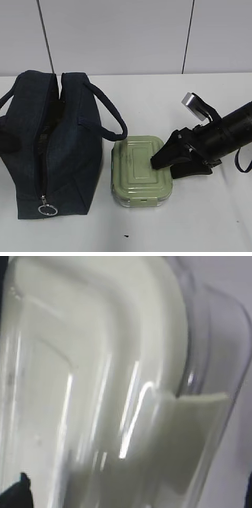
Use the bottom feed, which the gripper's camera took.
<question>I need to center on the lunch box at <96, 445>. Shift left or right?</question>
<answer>With respect to the fingers, the lunch box at <96, 445> is located on the left.</answer>
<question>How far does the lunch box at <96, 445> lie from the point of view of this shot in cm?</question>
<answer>The lunch box at <96, 445> sits 10.8cm from the camera.</answer>
